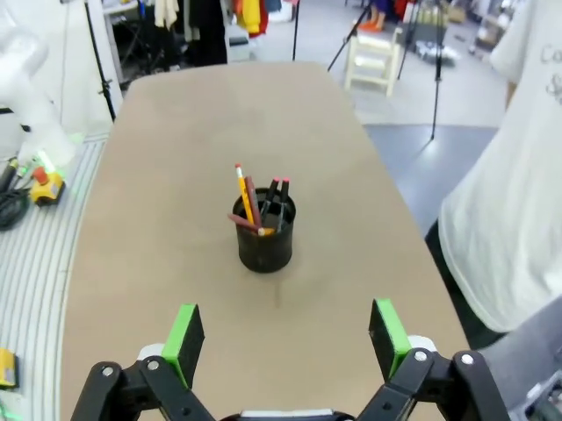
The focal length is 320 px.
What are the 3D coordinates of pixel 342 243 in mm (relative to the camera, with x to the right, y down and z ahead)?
(99, 40, 504)

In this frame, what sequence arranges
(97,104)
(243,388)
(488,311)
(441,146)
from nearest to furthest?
1. (243,388)
2. (488,311)
3. (97,104)
4. (441,146)

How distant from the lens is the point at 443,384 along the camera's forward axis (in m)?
0.084

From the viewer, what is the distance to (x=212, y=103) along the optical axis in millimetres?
761

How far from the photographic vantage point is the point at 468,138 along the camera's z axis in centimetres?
233.7

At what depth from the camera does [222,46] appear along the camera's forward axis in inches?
70.34

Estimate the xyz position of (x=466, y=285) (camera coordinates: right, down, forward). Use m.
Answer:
(0.375, 0.136, 0.562)

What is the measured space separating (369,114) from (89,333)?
250.0 centimetres

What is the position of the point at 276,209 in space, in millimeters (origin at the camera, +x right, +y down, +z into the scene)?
(-7, -13, 444)

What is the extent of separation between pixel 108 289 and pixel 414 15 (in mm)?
3804

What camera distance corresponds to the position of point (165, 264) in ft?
1.550

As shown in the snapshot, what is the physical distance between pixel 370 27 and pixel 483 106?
1957 millimetres

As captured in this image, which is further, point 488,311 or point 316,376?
point 488,311

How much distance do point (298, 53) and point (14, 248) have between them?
3175 millimetres

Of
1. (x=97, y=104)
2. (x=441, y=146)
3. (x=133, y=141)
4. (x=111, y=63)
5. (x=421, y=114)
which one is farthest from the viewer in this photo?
(x=421, y=114)

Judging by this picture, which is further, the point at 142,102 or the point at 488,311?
the point at 142,102

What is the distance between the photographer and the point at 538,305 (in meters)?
0.449

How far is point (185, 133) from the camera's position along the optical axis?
2.222 ft

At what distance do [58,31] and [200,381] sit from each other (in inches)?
66.65

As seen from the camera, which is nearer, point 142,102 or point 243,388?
point 243,388

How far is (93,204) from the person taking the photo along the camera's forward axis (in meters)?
0.545

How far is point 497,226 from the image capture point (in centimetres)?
47.5

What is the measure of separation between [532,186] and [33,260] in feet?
3.417
